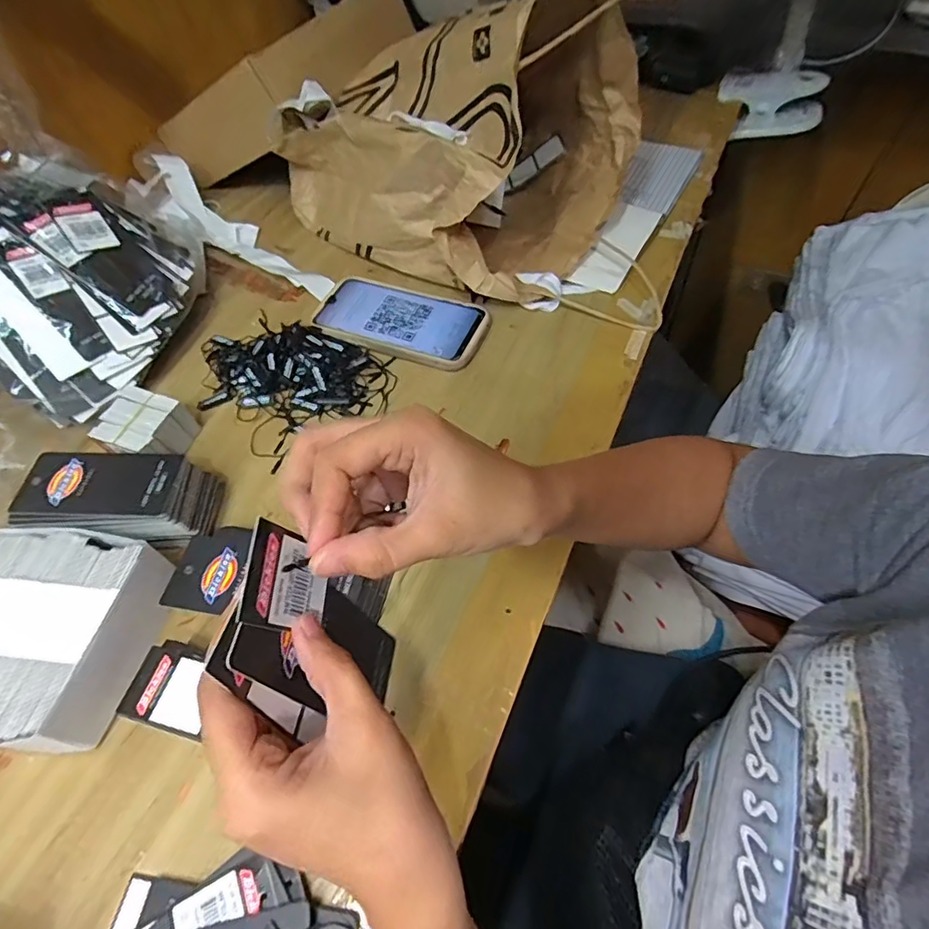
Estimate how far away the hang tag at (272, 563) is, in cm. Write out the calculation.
Edge pixels: (274, 523), (274, 627)
Physical span ≈ 4.1 cm
Apparent span = 627 - 523 = 104 px
Focal length ≈ 520 px
Distance = focal length × physical span / apparent span = 520 × 4.1 / 104 = 20.5 cm
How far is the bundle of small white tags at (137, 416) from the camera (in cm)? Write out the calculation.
Edge pixels: (102, 411), (194, 440)
Physical span ≈ 7.6 cm
Apparent span = √((194 - 102)² + (440 - 411)²) = 96 px
Distance = focal length × physical span / apparent span = 520 × 7.6 / 96 = 41.2 cm
